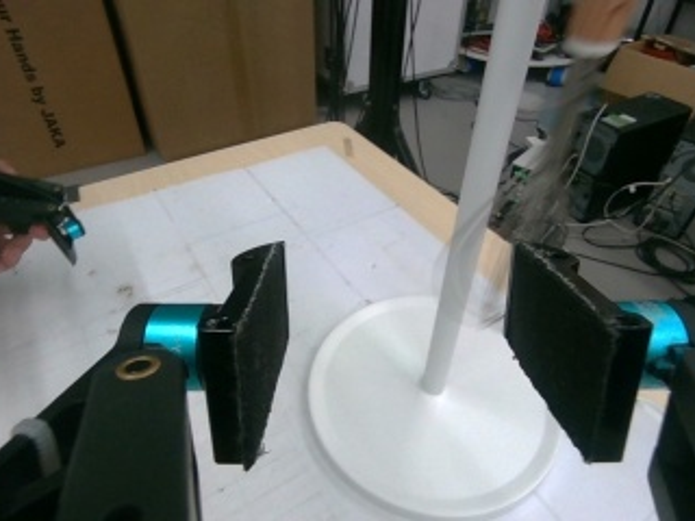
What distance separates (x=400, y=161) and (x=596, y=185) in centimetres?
65.2

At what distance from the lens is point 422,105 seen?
2.406m

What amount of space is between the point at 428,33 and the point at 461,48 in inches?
13.60

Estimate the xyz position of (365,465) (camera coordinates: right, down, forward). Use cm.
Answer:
(1.3, 14.6, 33.6)

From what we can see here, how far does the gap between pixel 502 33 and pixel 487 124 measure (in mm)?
42

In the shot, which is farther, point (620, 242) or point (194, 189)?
point (620, 242)

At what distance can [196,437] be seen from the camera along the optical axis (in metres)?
0.365

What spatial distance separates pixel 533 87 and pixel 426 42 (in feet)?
2.296

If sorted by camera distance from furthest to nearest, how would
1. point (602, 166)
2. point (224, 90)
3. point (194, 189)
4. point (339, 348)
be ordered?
point (224, 90) → point (602, 166) → point (194, 189) → point (339, 348)

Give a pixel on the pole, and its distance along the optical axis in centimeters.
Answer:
(476, 196), 25.7 centimeters

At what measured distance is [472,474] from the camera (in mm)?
336

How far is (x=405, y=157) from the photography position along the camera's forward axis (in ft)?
5.128

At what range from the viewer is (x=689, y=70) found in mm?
2031

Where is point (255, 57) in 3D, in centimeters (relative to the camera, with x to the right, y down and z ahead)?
(-36.1, -79.6, 184.5)

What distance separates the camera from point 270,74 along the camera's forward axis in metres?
1.919

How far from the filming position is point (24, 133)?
1625mm

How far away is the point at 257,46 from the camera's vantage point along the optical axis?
1.823m

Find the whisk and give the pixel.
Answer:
[552,163]

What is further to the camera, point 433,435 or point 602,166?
point 602,166
